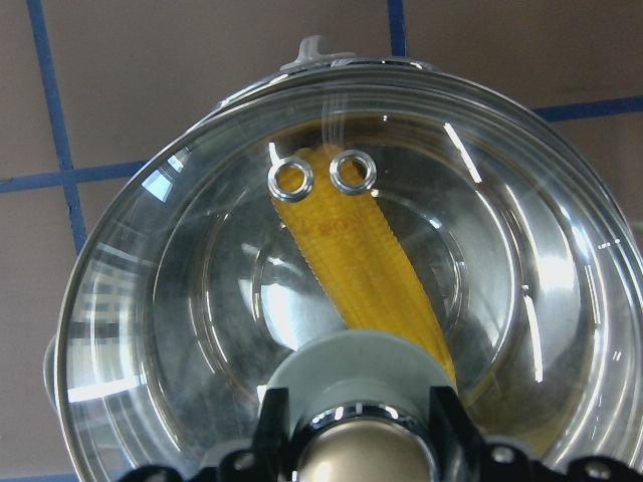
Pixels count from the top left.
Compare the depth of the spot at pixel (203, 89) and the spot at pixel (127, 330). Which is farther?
the spot at pixel (203, 89)
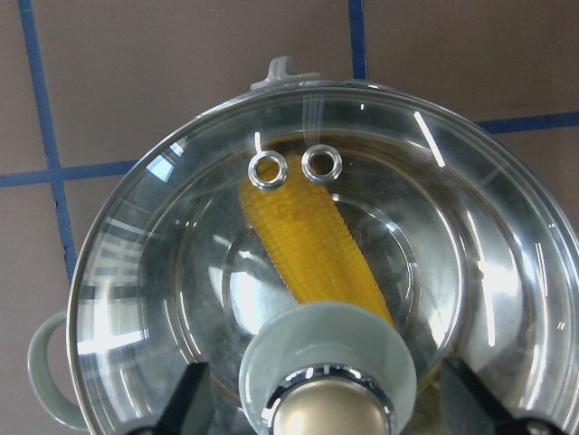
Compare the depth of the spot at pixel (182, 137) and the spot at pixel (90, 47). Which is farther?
the spot at pixel (90, 47)
